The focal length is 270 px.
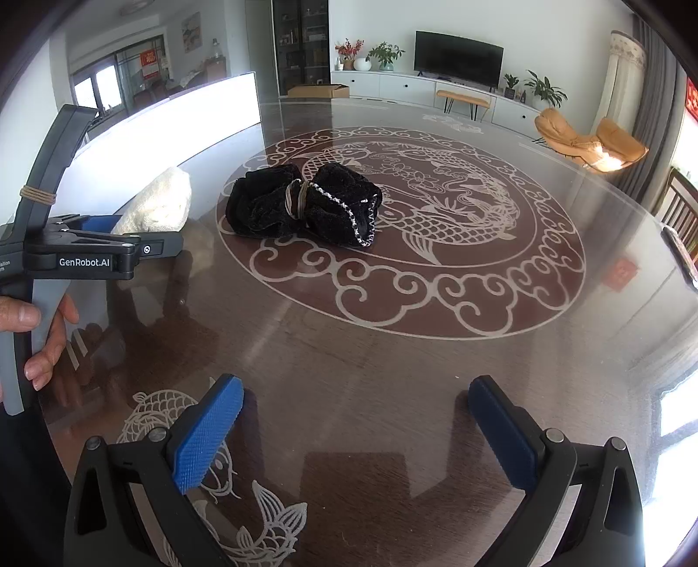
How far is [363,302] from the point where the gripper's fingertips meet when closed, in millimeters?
37

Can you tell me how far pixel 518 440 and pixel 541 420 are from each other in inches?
2.20

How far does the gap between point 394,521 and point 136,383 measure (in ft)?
0.48

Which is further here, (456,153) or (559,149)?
(559,149)

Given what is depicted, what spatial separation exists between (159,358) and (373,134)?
0.34 m

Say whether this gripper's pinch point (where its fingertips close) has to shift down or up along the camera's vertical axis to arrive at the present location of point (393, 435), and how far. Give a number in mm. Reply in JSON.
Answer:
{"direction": "down", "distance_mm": 20}

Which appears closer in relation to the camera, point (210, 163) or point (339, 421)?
point (339, 421)

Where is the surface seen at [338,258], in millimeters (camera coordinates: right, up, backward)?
(-9, 25, -162)

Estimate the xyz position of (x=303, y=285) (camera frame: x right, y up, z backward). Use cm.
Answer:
(-2.8, 0.8, -14.9)

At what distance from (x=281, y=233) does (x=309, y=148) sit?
17.3 cm

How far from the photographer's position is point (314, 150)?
10.70 inches

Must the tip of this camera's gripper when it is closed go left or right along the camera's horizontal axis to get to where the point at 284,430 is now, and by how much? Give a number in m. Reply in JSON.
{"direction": "left", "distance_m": 0.031}

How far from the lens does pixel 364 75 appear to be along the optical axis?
2089mm

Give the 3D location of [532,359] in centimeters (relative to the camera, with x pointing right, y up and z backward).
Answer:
(9.6, -3.2, -11.9)

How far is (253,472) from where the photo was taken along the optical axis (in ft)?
0.29

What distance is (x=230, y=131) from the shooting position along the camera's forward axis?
0.33 metres

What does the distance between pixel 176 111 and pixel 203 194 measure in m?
0.17

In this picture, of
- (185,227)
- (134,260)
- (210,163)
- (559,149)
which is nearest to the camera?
(134,260)

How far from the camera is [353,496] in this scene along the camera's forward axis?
0.09 meters

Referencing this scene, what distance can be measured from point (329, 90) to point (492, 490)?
3.00 metres

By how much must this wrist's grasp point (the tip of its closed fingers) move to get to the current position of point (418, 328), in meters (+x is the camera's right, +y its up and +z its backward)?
(0.031, 0.022, -0.003)

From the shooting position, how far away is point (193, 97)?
0.24m

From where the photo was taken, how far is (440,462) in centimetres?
9.2

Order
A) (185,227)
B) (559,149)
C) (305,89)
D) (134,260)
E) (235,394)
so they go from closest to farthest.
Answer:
(235,394) < (134,260) < (185,227) < (559,149) < (305,89)

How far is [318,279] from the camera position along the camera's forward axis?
15.2 cm

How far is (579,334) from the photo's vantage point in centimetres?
12.6

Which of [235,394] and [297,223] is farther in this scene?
[297,223]
